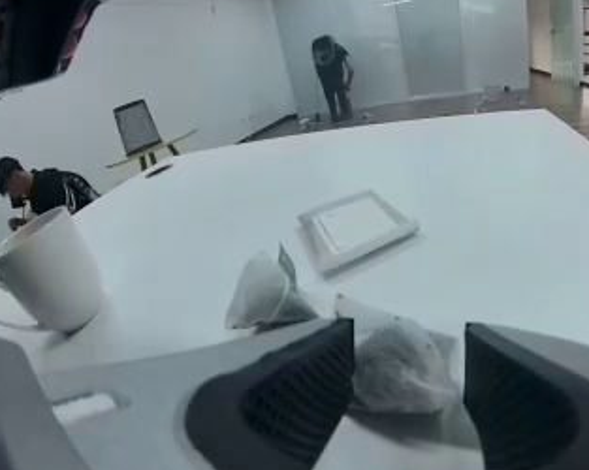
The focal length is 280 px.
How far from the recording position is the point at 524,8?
2.370 meters

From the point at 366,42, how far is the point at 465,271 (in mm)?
4773

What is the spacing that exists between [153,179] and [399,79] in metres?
4.434

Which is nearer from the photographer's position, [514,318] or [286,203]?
[514,318]

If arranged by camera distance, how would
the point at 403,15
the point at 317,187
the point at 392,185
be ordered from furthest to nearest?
1. the point at 403,15
2. the point at 317,187
3. the point at 392,185

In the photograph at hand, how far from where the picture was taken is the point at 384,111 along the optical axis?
3.762m

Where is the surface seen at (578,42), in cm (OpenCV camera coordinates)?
(395.0, -287.0, 217.3)

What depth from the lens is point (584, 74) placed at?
2.459 m

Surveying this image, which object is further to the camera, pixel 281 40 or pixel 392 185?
pixel 281 40

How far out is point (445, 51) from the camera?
130.24 inches

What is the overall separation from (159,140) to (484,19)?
4372mm

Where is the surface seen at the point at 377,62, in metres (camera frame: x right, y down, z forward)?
(1.134, -2.702, 3.872)

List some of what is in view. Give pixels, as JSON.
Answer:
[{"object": "pyramid tea bag", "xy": [399, 371]}]

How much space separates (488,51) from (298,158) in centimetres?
456.5

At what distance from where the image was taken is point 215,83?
3594mm

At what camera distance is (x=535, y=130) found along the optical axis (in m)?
0.260

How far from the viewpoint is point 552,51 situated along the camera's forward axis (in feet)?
9.284

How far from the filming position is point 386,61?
378.9 centimetres
